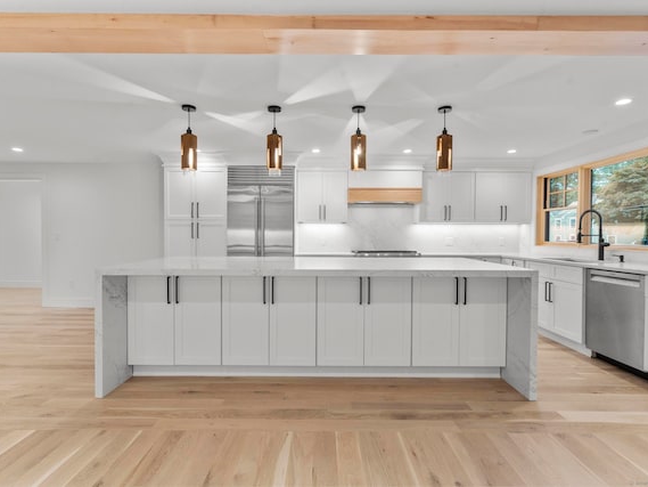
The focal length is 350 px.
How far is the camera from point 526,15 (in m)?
1.82

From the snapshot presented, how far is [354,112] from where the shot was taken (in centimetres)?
324

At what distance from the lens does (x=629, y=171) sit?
3.91 metres

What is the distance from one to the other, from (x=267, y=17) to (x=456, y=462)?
2.47 metres

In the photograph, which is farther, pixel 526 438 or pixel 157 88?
pixel 157 88

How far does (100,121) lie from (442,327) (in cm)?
383

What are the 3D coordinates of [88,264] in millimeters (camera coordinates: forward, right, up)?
(5734, -3802, -330)

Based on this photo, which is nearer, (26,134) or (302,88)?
(302,88)

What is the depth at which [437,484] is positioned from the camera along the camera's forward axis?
1.65 meters

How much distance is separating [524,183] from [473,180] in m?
0.78

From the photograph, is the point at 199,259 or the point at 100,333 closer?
the point at 100,333

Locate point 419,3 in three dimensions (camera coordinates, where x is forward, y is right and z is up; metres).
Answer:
(1.76, 0.48, 1.19)

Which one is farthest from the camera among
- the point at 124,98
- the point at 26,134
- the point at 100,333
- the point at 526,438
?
the point at 26,134

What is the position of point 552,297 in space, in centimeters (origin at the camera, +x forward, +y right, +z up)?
(392, 253, -59)

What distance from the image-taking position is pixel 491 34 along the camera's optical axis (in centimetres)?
185

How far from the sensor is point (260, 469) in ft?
5.73

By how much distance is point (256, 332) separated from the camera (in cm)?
278

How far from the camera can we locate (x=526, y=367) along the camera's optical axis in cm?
251

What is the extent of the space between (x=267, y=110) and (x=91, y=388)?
2651 mm

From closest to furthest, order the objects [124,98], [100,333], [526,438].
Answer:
[526,438] < [100,333] < [124,98]

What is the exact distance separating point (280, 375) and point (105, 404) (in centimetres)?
122

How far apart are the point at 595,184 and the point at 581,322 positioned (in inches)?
76.5

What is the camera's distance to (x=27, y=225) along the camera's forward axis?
25.6 ft
